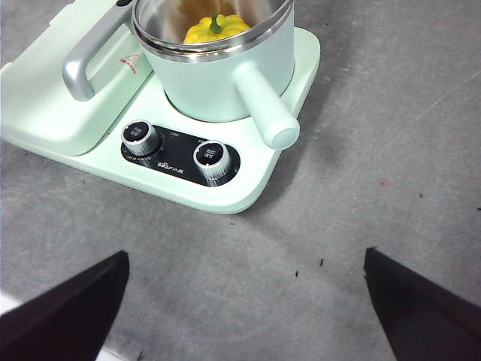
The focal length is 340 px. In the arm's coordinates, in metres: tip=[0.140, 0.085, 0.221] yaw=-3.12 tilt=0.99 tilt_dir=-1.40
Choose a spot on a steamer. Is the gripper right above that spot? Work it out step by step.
Steamer: pixel (218, 75)
Spot straight below the gripper: (298, 349)
Error right in the picture ≈ -0.044 m
Error up in the picture ≈ 0.204 m
Picture right, in the arm's axes = (cos(yaw), sin(yaw)) = (cos(-3.12), sin(-3.12)) = (-1.000, -0.022)
Picture up, in the arm's axes = (-sin(yaw), cos(yaw)) = (0.022, -1.000)
Move = error right * picture right + error up * picture up = -0.044 * (-1.000, -0.022) + 0.204 * (0.022, -1.000) = (0.048, -0.203) m
Target = tip + move = (0.140, 0.085) + (0.048, -0.203) = (0.188, -0.118) m
Length of the move = sqrt(0.048^2 + (-0.203)^2) = 0.209 m
Lined up (within 0.02 m)? 0.209 >= 0.02, so no
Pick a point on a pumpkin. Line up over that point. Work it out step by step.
Pumpkin: pixel (214, 28)
Spot straight below the gripper: (298, 349)
Error right in the picture ≈ -0.053 m
Error up in the picture ≈ 0.287 m
Picture right, in the arm's axes = (cos(yaw), sin(yaw)) = (cos(-3.12), sin(-3.12)) = (-1.000, -0.022)
Picture up, in the arm's axes = (-sin(yaw), cos(yaw)) = (0.022, -1.000)
Move = error right * picture right + error up * picture up = -0.053 * (-1.000, -0.022) + 0.287 * (0.022, -1.000) = (0.059, -0.286) m
Target = tip + move = (0.140, 0.085) + (0.059, -0.286) = (0.199, -0.201) m
Length of the move = sqrt(0.059^2 + (-0.286)^2) = 0.292 m
Lined up to begin with (within 0.02 m)? 0.292 >= 0.02, so no
